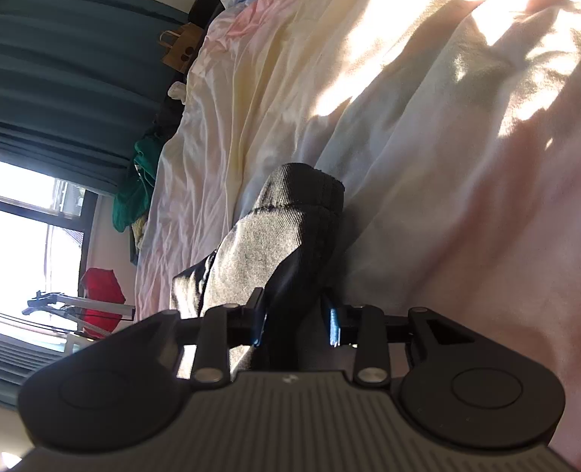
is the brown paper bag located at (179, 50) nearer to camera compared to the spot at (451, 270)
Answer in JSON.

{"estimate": false}

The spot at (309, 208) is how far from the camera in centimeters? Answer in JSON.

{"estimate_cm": 12.7}

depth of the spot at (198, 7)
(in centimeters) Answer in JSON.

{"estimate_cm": 115.4}

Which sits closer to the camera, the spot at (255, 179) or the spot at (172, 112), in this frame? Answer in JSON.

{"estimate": "spot at (255, 179)"}

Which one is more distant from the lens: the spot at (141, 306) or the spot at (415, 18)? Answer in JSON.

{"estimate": "spot at (141, 306)"}

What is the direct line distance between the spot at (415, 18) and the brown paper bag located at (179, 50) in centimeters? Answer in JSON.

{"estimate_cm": 154.3}

